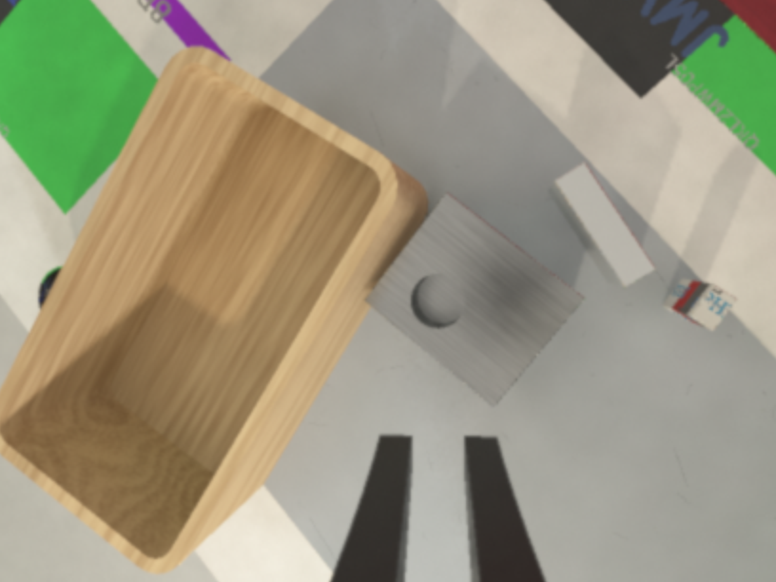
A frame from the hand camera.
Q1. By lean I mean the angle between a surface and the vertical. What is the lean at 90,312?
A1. 0 degrees

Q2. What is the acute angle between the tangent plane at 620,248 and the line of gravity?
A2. 90 degrees

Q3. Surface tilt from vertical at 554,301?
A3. 90 degrees

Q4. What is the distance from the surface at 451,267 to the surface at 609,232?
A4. 9 centimeters

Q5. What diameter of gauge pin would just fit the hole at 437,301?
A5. 3 centimeters

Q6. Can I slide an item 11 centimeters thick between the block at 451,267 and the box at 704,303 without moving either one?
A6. no

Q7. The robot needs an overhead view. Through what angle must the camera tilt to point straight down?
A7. 15 degrees

